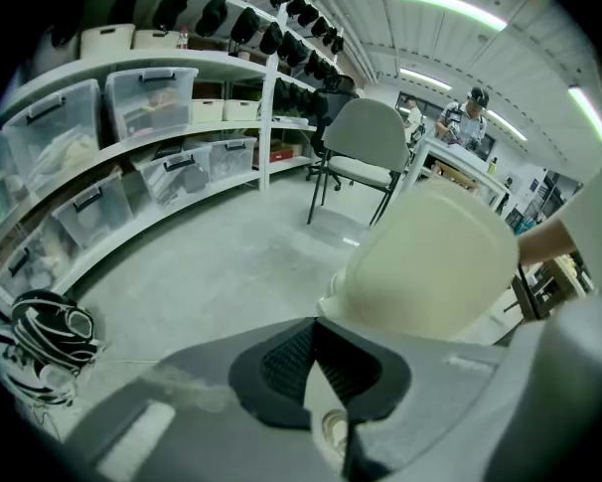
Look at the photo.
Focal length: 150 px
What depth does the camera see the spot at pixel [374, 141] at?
553 mm
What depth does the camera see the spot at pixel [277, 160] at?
1565 mm
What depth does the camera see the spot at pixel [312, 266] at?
798 mm
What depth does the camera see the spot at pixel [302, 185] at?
1601 mm
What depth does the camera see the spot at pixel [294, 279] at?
726 mm
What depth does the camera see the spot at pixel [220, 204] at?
1132 mm
